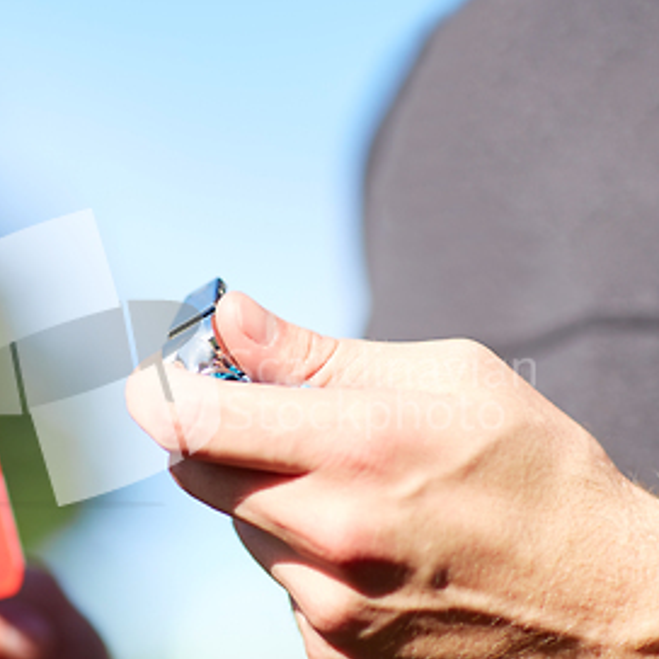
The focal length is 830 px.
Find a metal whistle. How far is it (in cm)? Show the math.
Location: (202, 337)
Endpoints: (192, 291), (211, 376)
Size in pixels = √((211 − 192)² + (376 − 291)²) = 87 px
Physical size ≈ 2.1 cm
Distance from the camera = focal length × physical size ÷ size in pixels = 830 × 2.1 ÷ 87 = 20.0 cm
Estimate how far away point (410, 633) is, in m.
0.208
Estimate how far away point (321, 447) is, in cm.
18.7
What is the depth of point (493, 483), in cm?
19.7
